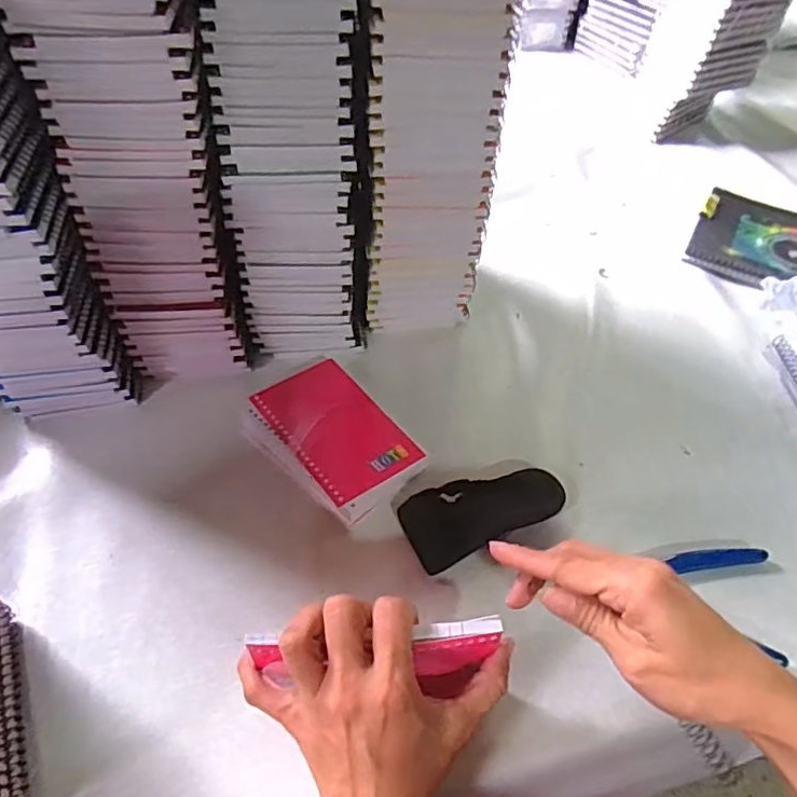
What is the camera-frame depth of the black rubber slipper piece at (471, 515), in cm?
44.5
